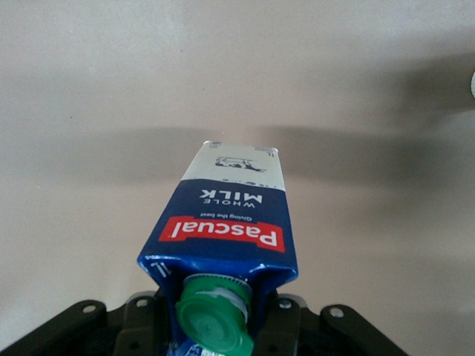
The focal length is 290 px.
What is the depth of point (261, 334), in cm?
9.0
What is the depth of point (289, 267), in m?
0.11
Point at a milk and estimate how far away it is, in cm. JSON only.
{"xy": [225, 230], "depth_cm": 13.1}
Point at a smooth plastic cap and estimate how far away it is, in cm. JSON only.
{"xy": [215, 318], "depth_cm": 11.1}
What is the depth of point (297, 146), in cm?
44.6
